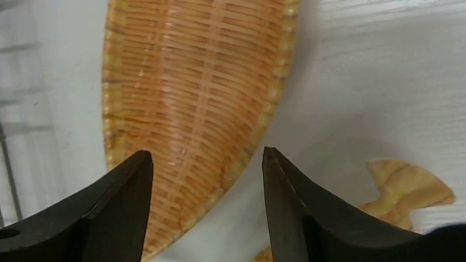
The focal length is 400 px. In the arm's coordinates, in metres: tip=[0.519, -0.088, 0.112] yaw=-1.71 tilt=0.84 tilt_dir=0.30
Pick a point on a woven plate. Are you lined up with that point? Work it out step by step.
Woven plate: pixel (204, 1)
Spot straight below the gripper: (252, 134)
Gap right in the image ≈ -0.036 m
Gap up in the image ≈ 0.068 m
Image right, in the arm's axes = (cos(yaw), sin(yaw)) = (cos(-1.71), sin(-1.71)) = (-0.139, -0.990)
Image up, in the arm's axes = (-sin(yaw), cos(yaw)) = (0.990, -0.139)
Move = gap right × image right + gap up × image up = -0.036 × (-0.139, -0.990) + 0.068 × (0.990, -0.139) = (0.072, 0.026) m
Goal = tip + move = (0.519, -0.088) + (0.072, 0.026) = (0.591, -0.062) m
Distance to move = √(0.072² + 0.026²) = 0.077 m
Lined up (within 0.02 m)? 0.077 ≥ 0.02, so no
